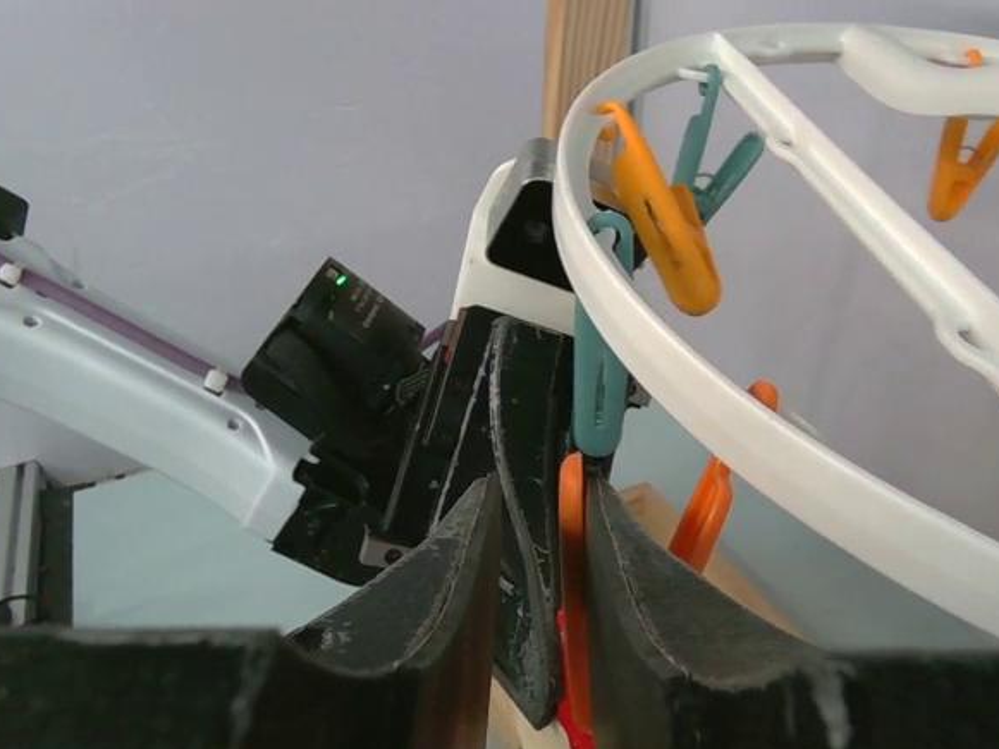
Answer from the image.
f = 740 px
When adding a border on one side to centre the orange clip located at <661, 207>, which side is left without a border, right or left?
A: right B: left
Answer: B: left
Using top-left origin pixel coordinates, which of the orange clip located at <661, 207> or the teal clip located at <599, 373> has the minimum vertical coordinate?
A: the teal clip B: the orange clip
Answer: B: the orange clip
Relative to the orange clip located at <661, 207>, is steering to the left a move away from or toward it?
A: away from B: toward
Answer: A: away from
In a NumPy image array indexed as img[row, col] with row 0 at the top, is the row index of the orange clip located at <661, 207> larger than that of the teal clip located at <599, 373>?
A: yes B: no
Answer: B: no
